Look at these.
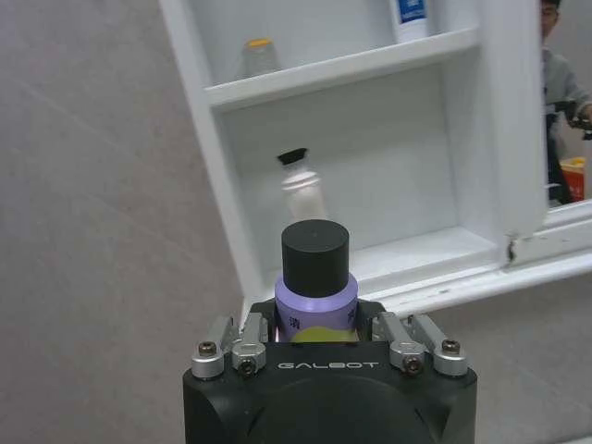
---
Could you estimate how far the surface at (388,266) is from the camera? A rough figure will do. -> roughly 41 cm
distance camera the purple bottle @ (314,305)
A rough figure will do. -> roughly 19 cm
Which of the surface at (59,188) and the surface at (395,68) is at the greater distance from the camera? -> the surface at (59,188)
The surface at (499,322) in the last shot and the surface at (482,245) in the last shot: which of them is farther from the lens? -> the surface at (499,322) in the last shot
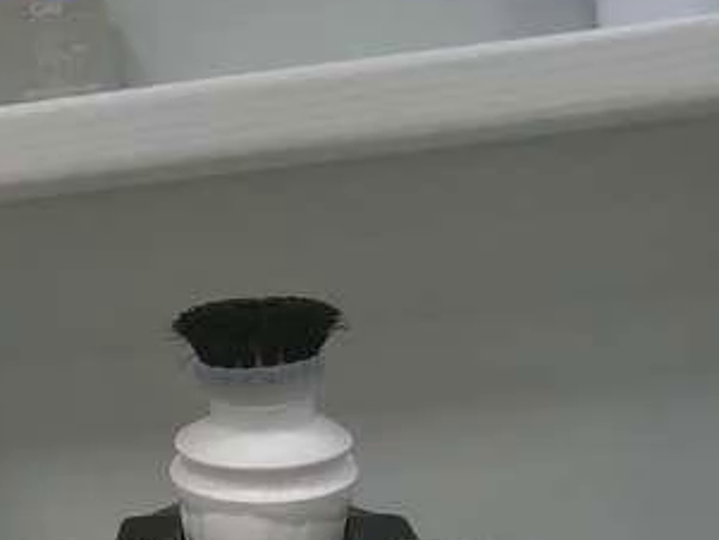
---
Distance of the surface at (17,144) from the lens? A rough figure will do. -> roughly 20 cm
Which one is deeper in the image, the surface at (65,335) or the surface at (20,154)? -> the surface at (65,335)
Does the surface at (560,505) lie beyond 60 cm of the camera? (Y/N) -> N
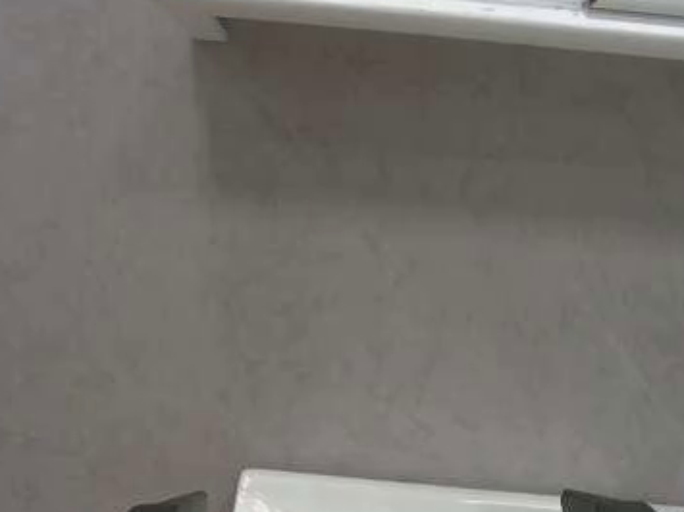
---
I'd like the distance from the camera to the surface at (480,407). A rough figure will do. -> roughly 66 cm
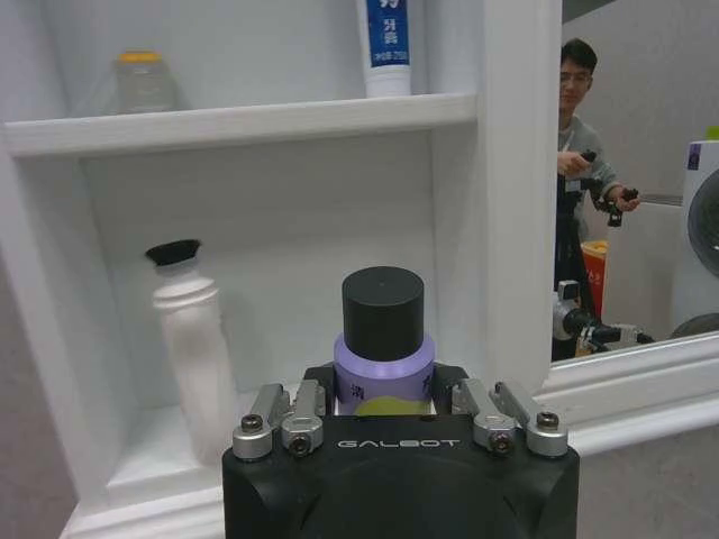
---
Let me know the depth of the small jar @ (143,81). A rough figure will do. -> roughly 30 cm
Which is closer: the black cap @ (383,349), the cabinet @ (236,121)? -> the black cap
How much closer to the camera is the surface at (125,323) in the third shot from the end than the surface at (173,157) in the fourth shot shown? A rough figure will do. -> 4 cm
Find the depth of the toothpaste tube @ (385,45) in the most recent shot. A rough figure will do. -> roughly 29 cm
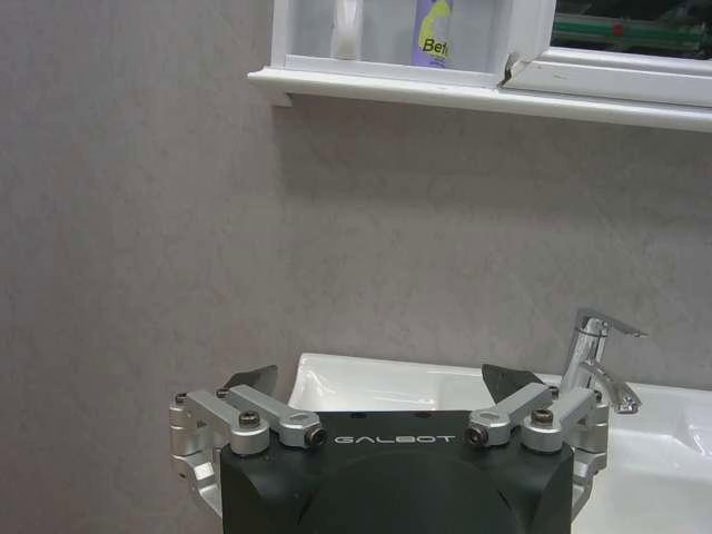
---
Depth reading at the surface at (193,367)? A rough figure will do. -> roughly 69 cm
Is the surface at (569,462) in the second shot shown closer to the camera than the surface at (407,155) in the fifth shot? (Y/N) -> Y
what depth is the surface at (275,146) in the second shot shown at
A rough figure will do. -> roughly 21 cm
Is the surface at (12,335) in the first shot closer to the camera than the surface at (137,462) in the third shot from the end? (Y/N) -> Y
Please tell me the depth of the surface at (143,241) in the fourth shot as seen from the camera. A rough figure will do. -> roughly 33 cm
